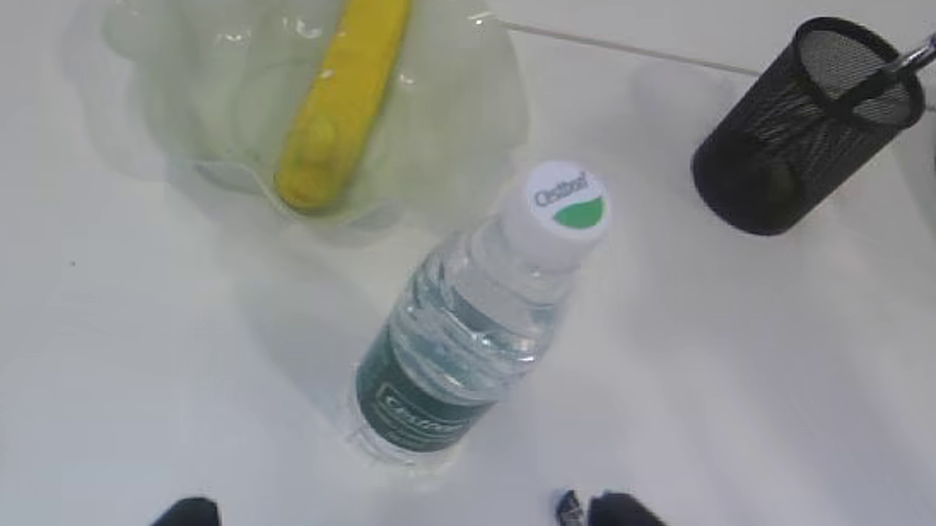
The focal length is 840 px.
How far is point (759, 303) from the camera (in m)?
0.504
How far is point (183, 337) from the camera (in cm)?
39.3
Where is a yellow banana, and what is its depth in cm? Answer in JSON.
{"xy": [327, 139], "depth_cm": 35.8}
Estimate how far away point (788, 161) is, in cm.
48.7
